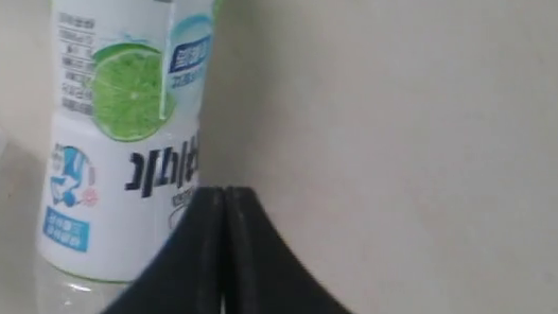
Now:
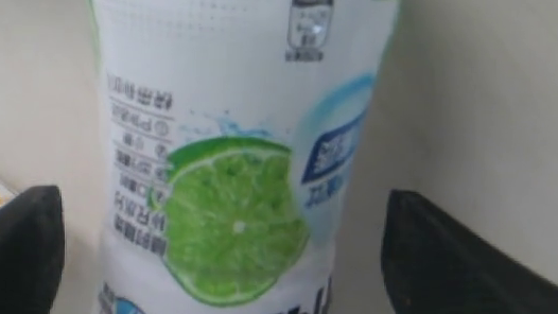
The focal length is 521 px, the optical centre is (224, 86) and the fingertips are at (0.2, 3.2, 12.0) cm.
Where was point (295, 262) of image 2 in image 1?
[167, 119]
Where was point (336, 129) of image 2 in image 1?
[187, 44]
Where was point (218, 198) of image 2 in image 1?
[121, 79]
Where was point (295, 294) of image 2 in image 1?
[169, 139]
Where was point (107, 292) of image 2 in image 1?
[57, 147]
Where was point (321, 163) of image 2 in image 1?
[180, 63]
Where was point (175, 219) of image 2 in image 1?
[98, 92]
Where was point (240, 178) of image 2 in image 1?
[133, 67]
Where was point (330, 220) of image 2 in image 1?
[188, 99]
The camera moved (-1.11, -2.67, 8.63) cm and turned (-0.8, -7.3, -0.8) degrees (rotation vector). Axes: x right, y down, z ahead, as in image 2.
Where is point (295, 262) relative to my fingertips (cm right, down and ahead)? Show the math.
Match in image 1: (167, 119)
Lens distortion: small
With the camera's turn undone = (167, 119) rotated by (0.8, 7.3, 0.8) degrees = (233, 111)
Shift in y = 111 − 262 = -151 px
Pixels from centre = 111 − 86 = 25 px
Depth = (focal length × move down − pixels from centre × move ahead) / shift = (521 × (-2.67) − 25 × 8.63) / (-151) = (-1391.07 − 215.75) / (-151) = -1606.82 / (-151) = 10.6 cm
Right of the camera = (x − centre x) × depth / focal length = (295 − 224) × 10.6 / 521 = 1.4 cm
Down from the camera = (y − centre y) × depth / focal length = (262 − 86) × 10.6 / 521 = 3.6 cm
Offset = (right, down, depth) − fingertips = (1.4, 3.6, 10.6) − (0.2, 3.2, 12.0) = (1.2, 0.4, -1.4) cm
Between the fingers? yes
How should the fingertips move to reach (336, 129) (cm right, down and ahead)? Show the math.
Match in image 1: (187, 44)
Lens distortion: small
With the camera's turn undone = (187, 44) rotated by (0.8, 7.3, 0.8) degrees = (254, 37)
Shift in y = 37 − 129 = -92 px
Pixels from centre = 37 − 86 = -49 px
Depth = (focal length × move down − pixels from centre × move ahead) / shift = (521 × (-2.67) − (-49) × 8.63) / (-92) = (-1391.07 − (-422.87)) / (-92) = -968.2 / (-92) = 10.5 cm
Right of the camera = (x − centre x) × depth / focal length = (336 − 224) × 10.5 / 521 = 2.3 cm
Down from the camera = (y − centre y) × depth / focal length = (129 − 86) × 10.5 / 521 = 0.9 cm
Offset = (right, down, depth) − fingertips = (2.3, 0.9, 10.5) − (0.2, 3.2, 12.0) = (2.1, -2.3, -1.5) cm
Between the fingers? no
